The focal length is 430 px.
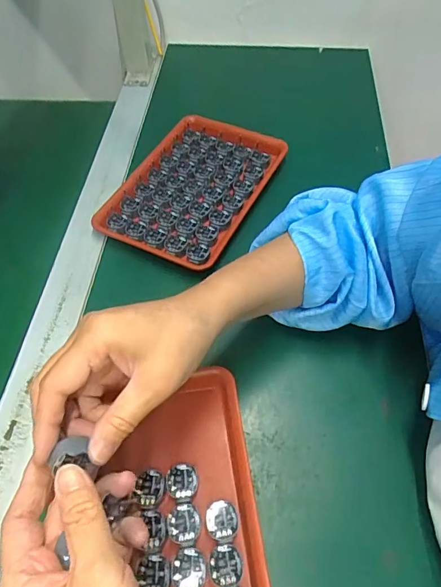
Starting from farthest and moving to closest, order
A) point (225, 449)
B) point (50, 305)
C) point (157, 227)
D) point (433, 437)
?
point (157, 227)
point (50, 305)
point (225, 449)
point (433, 437)

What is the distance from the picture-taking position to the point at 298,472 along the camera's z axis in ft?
1.194

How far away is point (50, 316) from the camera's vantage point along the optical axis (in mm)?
447

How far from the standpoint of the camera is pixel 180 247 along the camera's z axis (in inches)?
19.16

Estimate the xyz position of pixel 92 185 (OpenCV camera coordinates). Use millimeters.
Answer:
(-165, -140, 557)

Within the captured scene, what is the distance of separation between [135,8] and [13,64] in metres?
0.352

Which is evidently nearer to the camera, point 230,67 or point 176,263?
point 176,263

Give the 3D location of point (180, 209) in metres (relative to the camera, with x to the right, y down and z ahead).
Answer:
(-0.048, -0.101, 0.519)

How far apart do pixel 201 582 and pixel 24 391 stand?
227 millimetres

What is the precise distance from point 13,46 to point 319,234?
2.532 ft

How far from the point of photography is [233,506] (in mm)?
340

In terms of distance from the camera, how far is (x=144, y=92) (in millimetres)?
684

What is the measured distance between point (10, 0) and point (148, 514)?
32.85 inches

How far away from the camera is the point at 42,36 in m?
0.775

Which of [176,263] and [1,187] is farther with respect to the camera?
[1,187]

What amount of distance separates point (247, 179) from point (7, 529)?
0.441 m

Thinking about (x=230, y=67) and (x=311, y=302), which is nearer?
(x=311, y=302)

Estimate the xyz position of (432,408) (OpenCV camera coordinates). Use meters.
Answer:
(0.154, 0.084, 0.315)

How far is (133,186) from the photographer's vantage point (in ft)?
1.736

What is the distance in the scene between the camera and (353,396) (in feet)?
1.305

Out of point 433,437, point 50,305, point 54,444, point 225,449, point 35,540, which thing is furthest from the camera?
point 50,305

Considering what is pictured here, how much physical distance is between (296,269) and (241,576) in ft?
0.764

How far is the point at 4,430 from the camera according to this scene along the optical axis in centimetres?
38.7
